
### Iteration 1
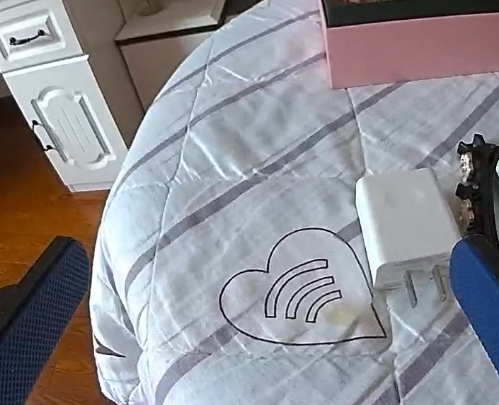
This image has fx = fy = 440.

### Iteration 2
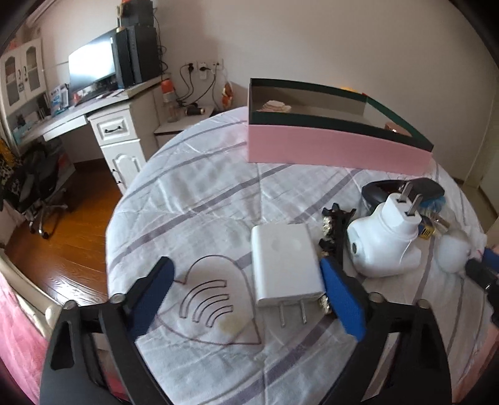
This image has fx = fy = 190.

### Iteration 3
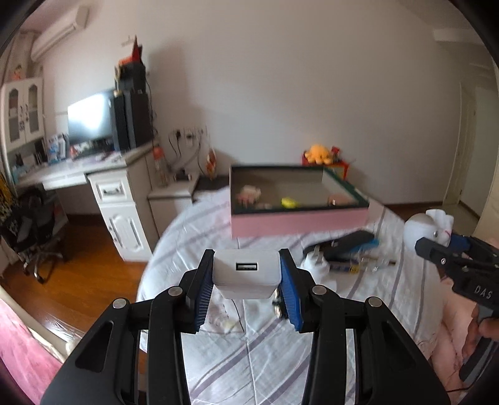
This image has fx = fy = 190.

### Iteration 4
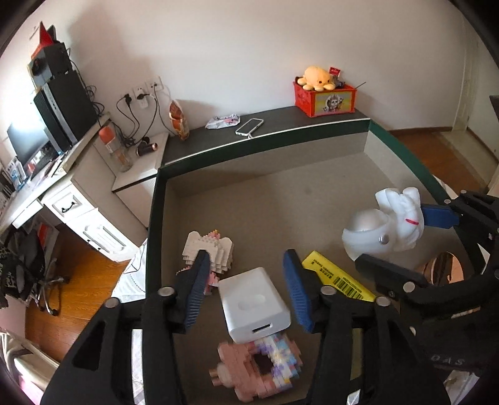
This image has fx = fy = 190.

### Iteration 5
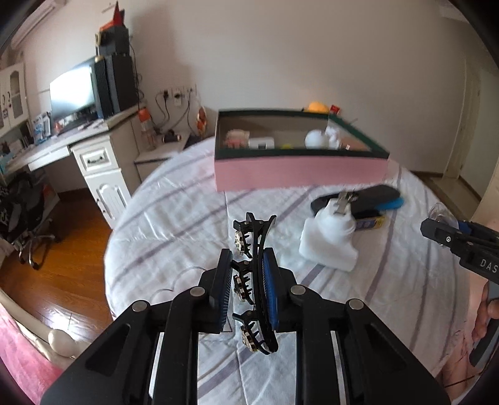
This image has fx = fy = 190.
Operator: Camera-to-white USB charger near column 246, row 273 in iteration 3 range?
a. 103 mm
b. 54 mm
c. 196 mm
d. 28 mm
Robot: a. 103 mm
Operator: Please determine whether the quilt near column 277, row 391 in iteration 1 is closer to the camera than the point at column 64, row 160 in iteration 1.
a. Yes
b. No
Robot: a. Yes
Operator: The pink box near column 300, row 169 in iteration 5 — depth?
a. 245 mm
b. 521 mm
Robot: a. 245 mm
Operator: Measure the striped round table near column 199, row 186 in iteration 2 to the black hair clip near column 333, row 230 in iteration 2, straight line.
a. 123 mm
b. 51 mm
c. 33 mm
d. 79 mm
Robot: a. 123 mm
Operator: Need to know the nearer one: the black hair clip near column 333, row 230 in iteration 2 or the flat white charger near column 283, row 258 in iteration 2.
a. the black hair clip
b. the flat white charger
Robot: b. the flat white charger
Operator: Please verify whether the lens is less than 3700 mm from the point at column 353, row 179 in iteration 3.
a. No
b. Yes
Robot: b. Yes
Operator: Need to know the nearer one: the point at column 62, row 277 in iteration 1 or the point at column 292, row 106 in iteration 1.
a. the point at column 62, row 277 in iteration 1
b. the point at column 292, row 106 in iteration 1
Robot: a. the point at column 62, row 277 in iteration 1
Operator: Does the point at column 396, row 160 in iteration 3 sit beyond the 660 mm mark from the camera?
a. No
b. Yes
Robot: b. Yes
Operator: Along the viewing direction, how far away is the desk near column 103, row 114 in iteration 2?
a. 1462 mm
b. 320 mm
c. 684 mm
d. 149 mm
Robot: c. 684 mm
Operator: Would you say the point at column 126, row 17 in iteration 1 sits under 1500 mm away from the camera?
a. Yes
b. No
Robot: a. Yes
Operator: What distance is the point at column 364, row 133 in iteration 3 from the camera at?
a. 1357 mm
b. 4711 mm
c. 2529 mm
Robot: a. 1357 mm
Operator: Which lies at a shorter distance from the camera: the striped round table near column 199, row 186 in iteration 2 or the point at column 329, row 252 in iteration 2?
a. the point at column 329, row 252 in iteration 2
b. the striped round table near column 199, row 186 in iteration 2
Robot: a. the point at column 329, row 252 in iteration 2
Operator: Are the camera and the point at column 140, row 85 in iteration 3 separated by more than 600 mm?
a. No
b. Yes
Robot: b. Yes
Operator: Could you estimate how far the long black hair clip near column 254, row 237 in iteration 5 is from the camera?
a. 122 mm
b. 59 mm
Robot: a. 122 mm
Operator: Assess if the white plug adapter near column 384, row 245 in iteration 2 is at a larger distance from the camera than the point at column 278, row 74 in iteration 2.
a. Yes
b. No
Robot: b. No
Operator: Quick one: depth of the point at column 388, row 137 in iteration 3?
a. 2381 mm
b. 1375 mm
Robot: b. 1375 mm
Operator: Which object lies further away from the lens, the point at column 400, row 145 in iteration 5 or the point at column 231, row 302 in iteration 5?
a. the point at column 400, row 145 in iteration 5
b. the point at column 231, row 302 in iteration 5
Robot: a. the point at column 400, row 145 in iteration 5
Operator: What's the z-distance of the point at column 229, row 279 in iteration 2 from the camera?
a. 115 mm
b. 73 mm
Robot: a. 115 mm
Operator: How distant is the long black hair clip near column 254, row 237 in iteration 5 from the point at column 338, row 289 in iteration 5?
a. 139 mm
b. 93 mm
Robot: b. 93 mm
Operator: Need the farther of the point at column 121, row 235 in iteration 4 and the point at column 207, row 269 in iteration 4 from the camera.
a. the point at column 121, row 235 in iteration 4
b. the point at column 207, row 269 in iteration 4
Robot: a. the point at column 121, row 235 in iteration 4
